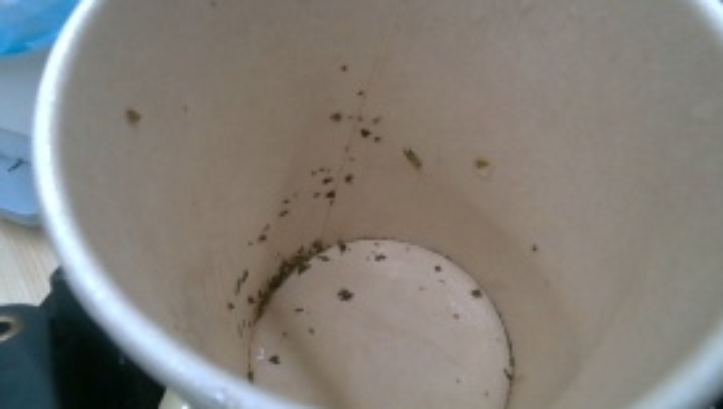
**Question:** What distance separates the spot at pixel (93, 346) from the camera?
**Answer:** ~0.07 m.

**Question:** the depth at the spot at pixel (11, 378)?
**Answer:** ~0.06 m.

**Question:** Distance from camera to the spot at pixel (605, 104): does it exceed 0.05 m? (yes/no)
**Answer:** Yes.

**Question:** I'd like the distance from the camera to the spot at pixel (497, 27).
**Answer:** ~0.10 m.

